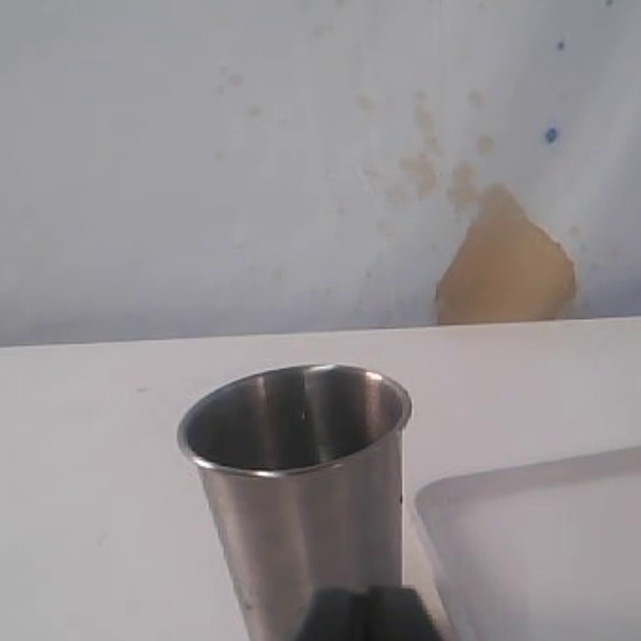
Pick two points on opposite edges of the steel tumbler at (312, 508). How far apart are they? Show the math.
True size ≈ 7.0 cm
Endpoints: (220, 541), (401, 477)
Size in the image = √((401 - 220)² + (541 - 477)²) = 192 px
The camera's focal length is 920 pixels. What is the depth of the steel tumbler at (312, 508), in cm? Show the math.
Distance = focal length · true size / size in the image = 920 · 7.0 / 192 = 33.5 cm
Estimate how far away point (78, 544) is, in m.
0.476
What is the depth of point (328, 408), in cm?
36.6
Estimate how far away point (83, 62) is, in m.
0.654
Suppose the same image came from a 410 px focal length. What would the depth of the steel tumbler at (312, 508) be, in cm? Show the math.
Distance = focal length · true size / size in the image = 410 · 7.0 / 192 = 14.9 cm
